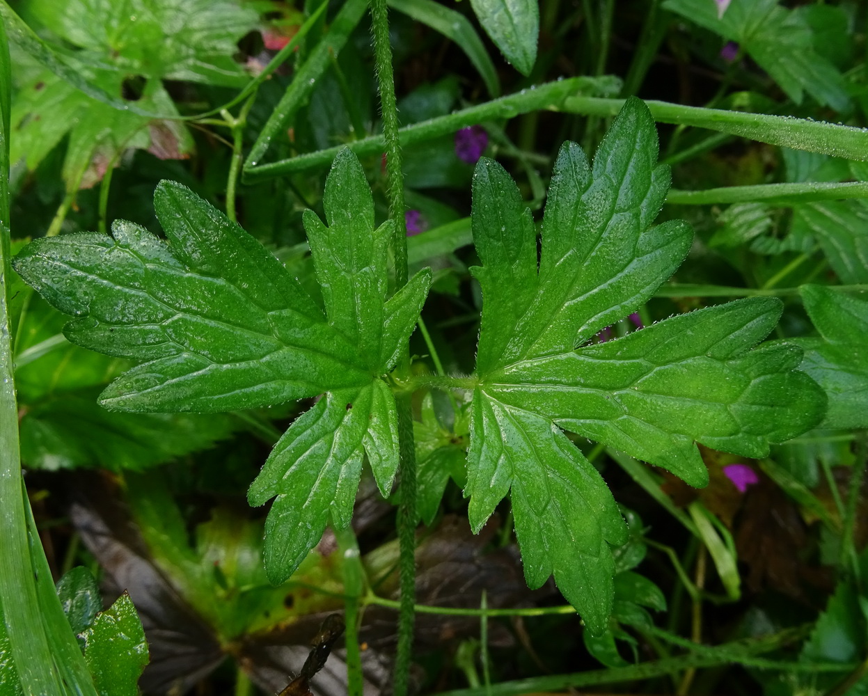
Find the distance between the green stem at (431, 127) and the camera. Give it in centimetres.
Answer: 14.2 cm.
